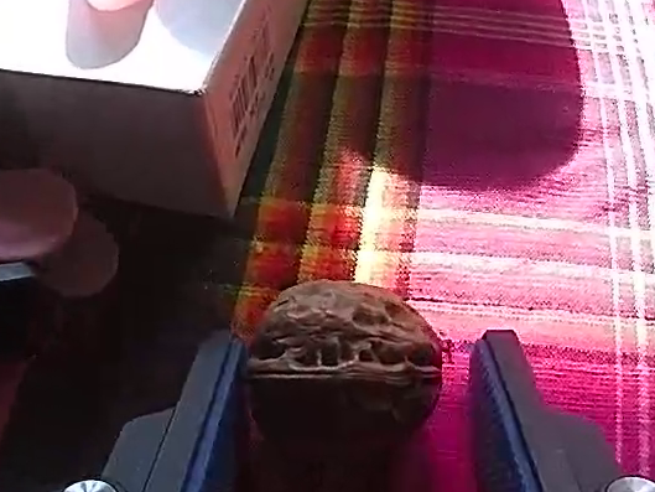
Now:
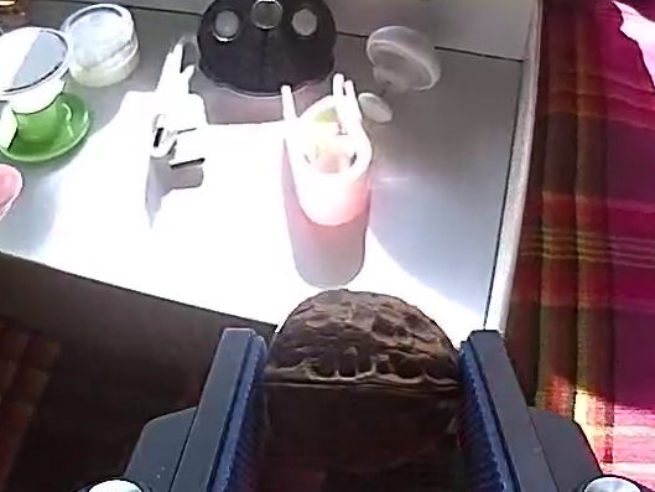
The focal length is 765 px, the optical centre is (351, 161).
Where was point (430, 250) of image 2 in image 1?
[214, 24]
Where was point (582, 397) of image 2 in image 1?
[380, 174]
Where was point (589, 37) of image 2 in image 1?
out of view
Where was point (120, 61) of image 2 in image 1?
out of view
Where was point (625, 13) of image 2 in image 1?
out of view
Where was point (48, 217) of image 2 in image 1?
out of view
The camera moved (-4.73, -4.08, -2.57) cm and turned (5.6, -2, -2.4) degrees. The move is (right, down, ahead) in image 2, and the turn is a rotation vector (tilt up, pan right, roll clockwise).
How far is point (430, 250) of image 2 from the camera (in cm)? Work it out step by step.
Match in image 1: (214, 24)
Lens distortion: small
Without the rotation = (214, 24) rotated by (-5.6, 2, 2.4) degrees = (247, 96)
Parallax in x = 247 − 430 = -183 px
Pixels from centre = 247 − 351 = -104 px
Depth = (focal length × move right − pixels from centre × move ahead) / parallax = (765 × (-4.73) − (-104) × (-2.57)) / (-183) = (-3618.45 − 267.28) / (-183) = -3885.73 / (-183) = 21.2 cm
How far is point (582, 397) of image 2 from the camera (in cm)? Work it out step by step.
Match in image 1: (380, 174)
Lens distortion: too large to triangulate
Depth ≈ 17.8 cm
